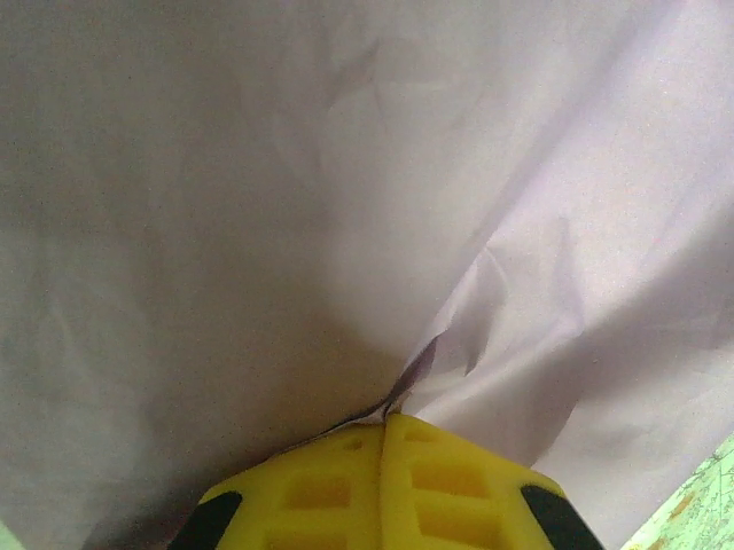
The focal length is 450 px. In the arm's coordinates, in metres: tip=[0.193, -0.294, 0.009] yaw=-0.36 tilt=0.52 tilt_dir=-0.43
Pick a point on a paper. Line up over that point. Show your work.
Paper: at (231, 206)
Going straight down, the gripper lands at: (379, 439)
Offset right in the picture ≈ -0.022 m
Offset up in the picture ≈ 0.056 m
Picture right, in the arm's axes = (cos(yaw), sin(yaw)) = (cos(-0.36), sin(-0.36)) = (0.936, -0.352)
Picture up, in the arm's axes = (-sin(yaw), cos(yaw)) = (0.352, 0.936)
Move = offset right × picture right + offset up × picture up = -0.022 × (0.936, -0.352) + 0.056 × (0.352, 0.936) = (-0.001, 0.060) m
Target = tip + move = (0.193, -0.294) + (-0.001, 0.060) = (0.192, -0.234) m
Length of the move = √((-0.001)² + 0.060²) = 0.060 m
Lined up before moving (within 0.02 m)? 0.060 ≥ 0.02, so no
